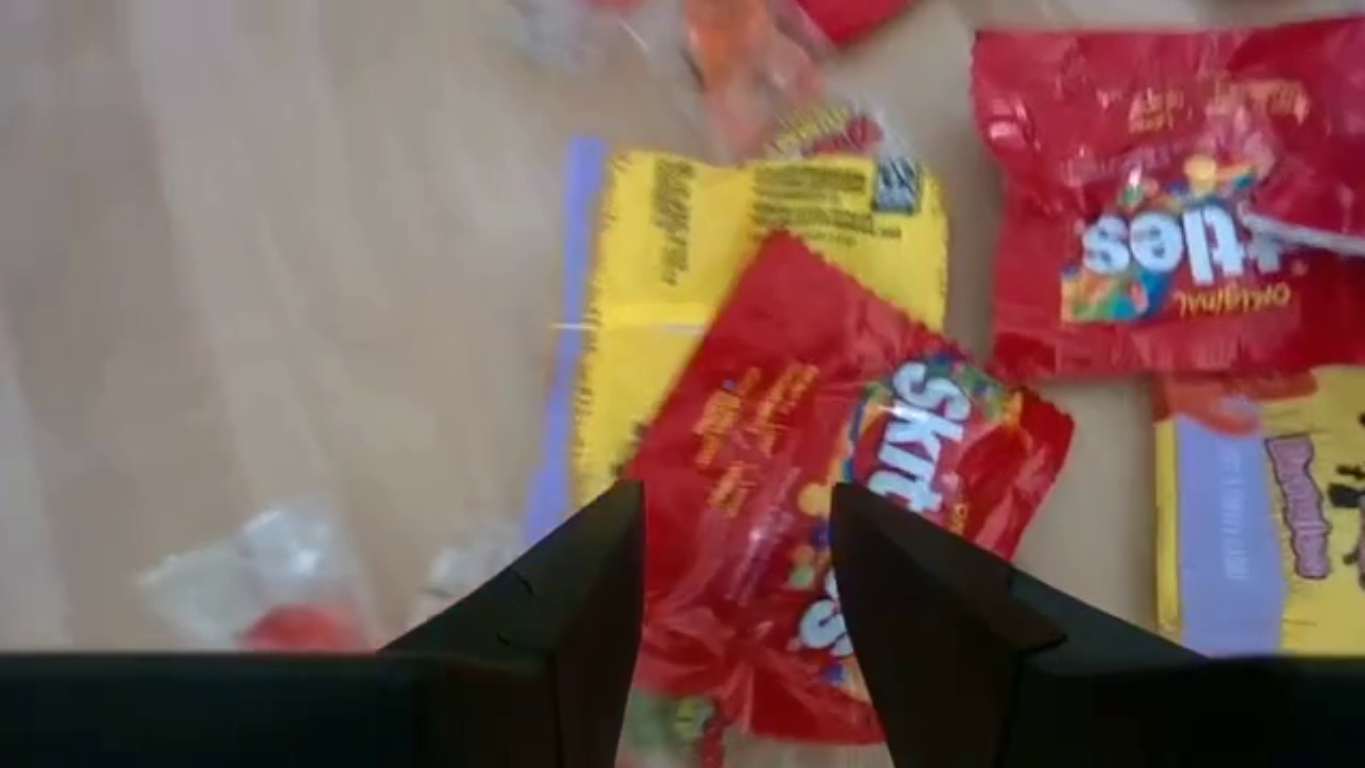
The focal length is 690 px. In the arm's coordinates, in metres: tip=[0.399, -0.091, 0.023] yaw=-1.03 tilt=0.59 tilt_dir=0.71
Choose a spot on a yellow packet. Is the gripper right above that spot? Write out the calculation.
Yellow packet: at (1259, 436)
Spot straight below the gripper: (753, 513)
Gap right in the picture ≈ 0.088 m
Gap up in the picture ≈ 0.012 m
Picture right, in the arm's axes = (cos(yaw), sin(yaw)) = (cos(-1.03), sin(-1.03)) = (0.515, -0.857)
Picture up, in the arm's axes = (-sin(yaw), cos(yaw)) = (0.857, 0.515)
Move = gap right × picture right + gap up × picture up = 0.088 × (0.515, -0.857) + 0.012 × (0.857, 0.515) = (0.056, -0.069) m
Target = tip + move = (0.399, -0.091) + (0.056, -0.069) = (0.455, -0.160) m
Length of the move = √(0.056² + (-0.069)²) = 0.089 m
Lined up (within 0.02 m)? 0.089 ≥ 0.02, so no
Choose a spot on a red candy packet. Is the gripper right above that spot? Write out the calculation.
Red candy packet: at (826, 395)
Spot straight below the gripper: (753, 513)
Gap right in the picture ≈ 0.013 m
Gap up in the picture ≈ 0.020 m
Picture right, in the arm's axes = (cos(yaw), sin(yaw)) = (cos(-1.03), sin(-1.03)) = (0.515, -0.857)
Picture up, in the arm's axes = (-sin(yaw), cos(yaw)) = (0.857, 0.515)
Move = gap right × picture right + gap up × picture up = 0.013 × (0.515, -0.857) + 0.020 × (0.857, 0.515) = (0.024, -0.001) m
Target = tip + move = (0.399, -0.091) + (0.024, -0.001) = (0.423, -0.092) m
Length of the move = √(0.024² + (-0.001)²) = 0.024 m
Lined up (within 0.02 m)? 0.024 ≥ 0.02, so no
